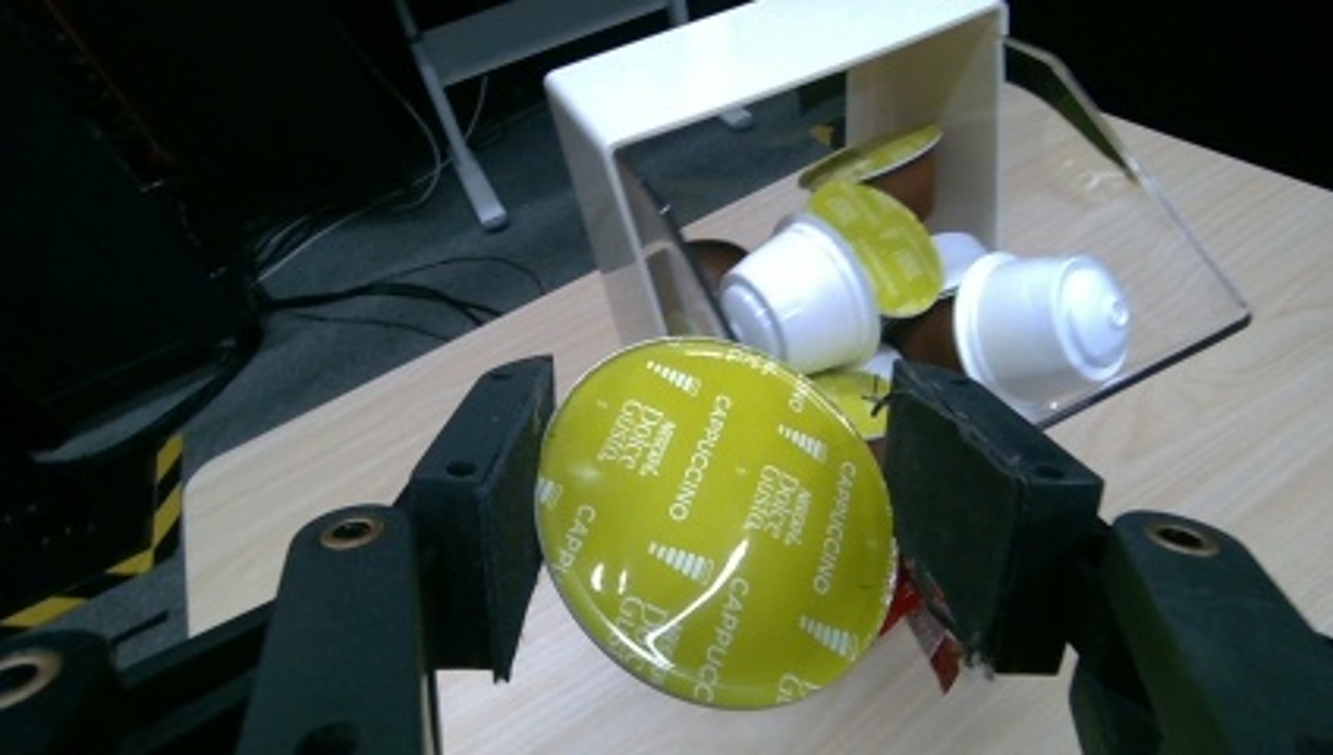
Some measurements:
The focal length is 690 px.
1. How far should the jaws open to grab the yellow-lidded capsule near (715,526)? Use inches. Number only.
1.9
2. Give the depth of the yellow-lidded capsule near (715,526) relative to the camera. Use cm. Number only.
8.9
